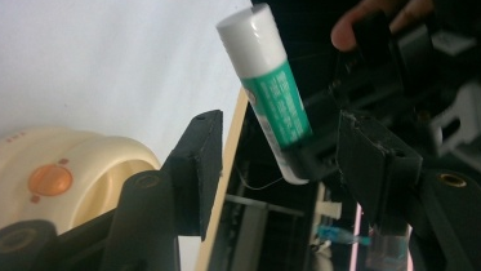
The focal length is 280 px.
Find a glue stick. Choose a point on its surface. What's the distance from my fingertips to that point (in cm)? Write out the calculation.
Where the fingertips would meet: pixel (277, 132), depth ~ 11.2 cm
Glue stick: pixel (248, 30), depth ~ 11.8 cm
Forward = object depth - fingertip depth = 11.8 - 11.2 = 0.6 cm
Right of the fingertips ~ -1.2 cm
Down from the fingertips ~ -4.2 cm
Total distance = sqrt(forward**2 + right**2 + down**2) = sqrt(0.6**2 + (-1.2)**2 + (-4.2)**2) = 4.4 cm
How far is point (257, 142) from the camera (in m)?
1.823
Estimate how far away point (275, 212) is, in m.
1.642
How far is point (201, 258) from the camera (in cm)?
53.0
